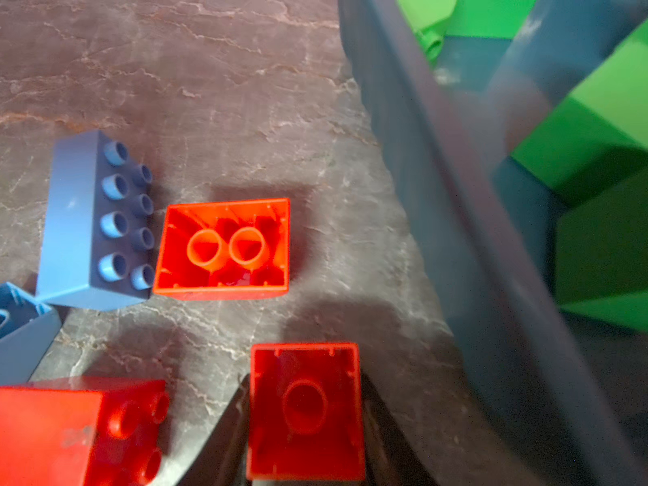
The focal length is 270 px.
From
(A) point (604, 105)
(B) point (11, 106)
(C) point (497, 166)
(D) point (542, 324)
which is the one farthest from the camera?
(B) point (11, 106)

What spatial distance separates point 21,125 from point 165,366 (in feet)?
0.56

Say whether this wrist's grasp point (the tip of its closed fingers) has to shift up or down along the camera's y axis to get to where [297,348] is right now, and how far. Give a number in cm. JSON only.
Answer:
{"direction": "up", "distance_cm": 1.9}

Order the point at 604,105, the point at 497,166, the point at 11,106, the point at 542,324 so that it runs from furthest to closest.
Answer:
the point at 11,106 → the point at 497,166 → the point at 604,105 → the point at 542,324

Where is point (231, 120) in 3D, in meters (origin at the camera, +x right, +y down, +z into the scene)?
(-0.050, -0.061, 0.141)

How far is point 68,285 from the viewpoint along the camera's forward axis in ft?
0.28

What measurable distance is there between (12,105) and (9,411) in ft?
0.59

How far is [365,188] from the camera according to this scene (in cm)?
12.5

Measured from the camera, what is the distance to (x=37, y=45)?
6.67 inches

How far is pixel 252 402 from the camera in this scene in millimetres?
80

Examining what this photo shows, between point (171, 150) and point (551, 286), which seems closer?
point (551, 286)

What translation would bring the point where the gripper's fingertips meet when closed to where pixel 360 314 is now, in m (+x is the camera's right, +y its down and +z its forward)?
(0.023, -0.022, 0.014)

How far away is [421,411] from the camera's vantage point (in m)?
0.10

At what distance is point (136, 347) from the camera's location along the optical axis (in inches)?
4.25

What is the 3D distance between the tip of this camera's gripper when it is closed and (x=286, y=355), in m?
0.02

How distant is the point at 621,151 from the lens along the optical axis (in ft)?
0.30

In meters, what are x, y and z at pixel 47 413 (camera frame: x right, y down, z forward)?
(-0.083, 0.048, 0.076)

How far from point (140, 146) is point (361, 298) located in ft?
0.45

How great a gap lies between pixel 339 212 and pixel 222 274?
55mm

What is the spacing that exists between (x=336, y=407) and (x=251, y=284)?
46 mm

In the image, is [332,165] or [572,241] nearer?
[572,241]

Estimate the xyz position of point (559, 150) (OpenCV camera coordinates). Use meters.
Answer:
(0.083, -0.031, 0.104)

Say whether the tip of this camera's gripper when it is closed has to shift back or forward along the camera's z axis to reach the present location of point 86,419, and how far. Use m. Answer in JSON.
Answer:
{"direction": "back", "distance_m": 0.020}

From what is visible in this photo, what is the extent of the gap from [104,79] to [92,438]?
18.3cm

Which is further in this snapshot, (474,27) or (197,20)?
(197,20)

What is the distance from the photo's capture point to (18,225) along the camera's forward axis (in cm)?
12.8

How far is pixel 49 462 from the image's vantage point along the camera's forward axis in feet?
0.24
